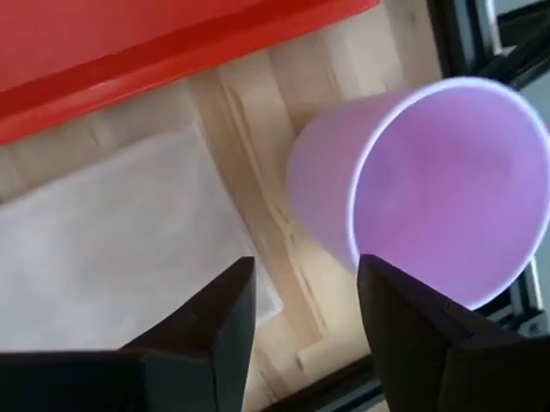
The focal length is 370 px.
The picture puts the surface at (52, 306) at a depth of 188 mm.
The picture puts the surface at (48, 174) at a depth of 174 mm.
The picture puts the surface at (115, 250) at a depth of 190 mm.
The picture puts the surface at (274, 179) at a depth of 205 mm.
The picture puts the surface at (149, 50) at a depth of 170 mm.
